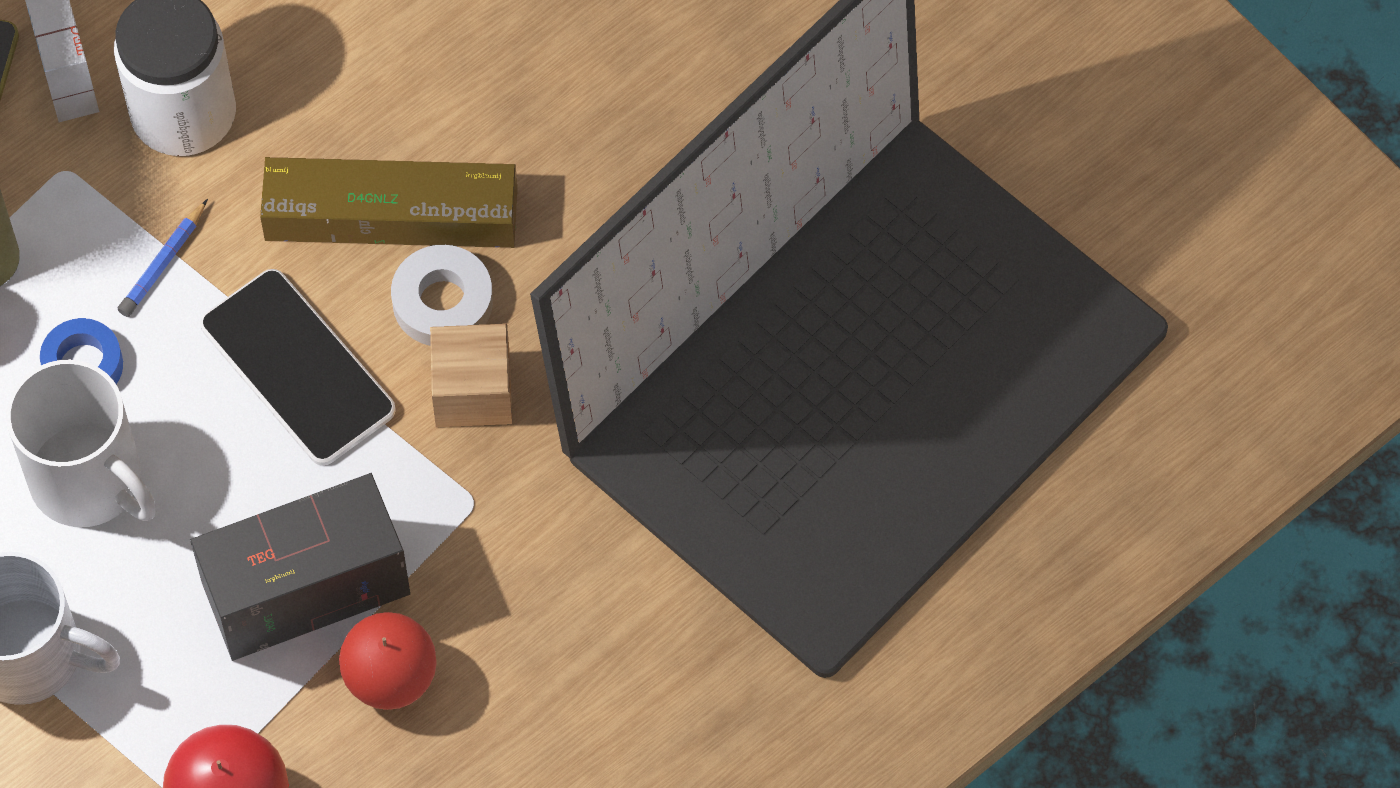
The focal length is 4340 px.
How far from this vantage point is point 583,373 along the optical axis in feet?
9.501

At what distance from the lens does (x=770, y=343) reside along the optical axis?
3002mm

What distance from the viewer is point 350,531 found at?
2.869 m

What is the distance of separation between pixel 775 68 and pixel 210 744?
0.574 meters

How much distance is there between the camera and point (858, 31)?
2901mm

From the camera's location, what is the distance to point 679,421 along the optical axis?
9.764 feet

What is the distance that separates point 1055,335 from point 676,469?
28.1 cm

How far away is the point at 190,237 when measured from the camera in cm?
304.9

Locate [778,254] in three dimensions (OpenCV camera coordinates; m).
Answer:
(0.055, -0.097, 3.029)

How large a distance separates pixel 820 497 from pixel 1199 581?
263mm

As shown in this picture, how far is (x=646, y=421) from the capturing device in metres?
2.977

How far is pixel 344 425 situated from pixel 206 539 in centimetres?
15.7

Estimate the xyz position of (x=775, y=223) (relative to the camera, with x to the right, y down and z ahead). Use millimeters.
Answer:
(52, -117, 2990)

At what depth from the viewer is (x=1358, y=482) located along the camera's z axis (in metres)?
3.728

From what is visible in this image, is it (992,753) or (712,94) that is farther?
(712,94)

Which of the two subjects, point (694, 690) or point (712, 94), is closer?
point (694, 690)
